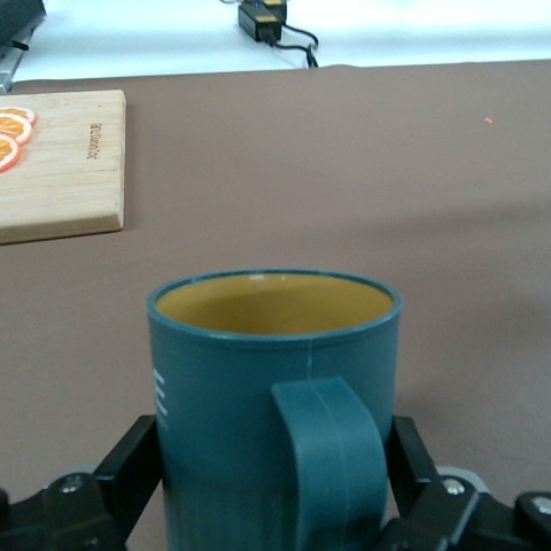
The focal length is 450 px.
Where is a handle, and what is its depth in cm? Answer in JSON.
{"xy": [331, 427], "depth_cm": 9.8}
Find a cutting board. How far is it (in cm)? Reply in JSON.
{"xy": [63, 189], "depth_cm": 35.1}
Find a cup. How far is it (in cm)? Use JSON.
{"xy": [274, 361], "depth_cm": 10.3}
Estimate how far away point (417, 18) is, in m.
0.871
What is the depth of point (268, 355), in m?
0.103
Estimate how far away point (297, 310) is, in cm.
16.6
